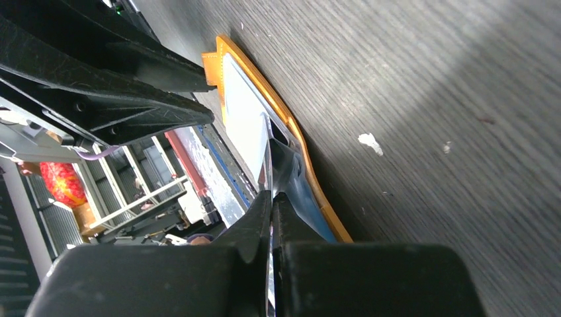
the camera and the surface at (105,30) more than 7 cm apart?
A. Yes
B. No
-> A
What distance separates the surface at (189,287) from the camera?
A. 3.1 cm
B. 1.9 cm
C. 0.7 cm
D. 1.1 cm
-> A
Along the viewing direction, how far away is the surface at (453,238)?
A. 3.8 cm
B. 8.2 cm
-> B
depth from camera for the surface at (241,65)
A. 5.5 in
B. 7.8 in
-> A
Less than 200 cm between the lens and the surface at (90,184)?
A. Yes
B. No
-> B
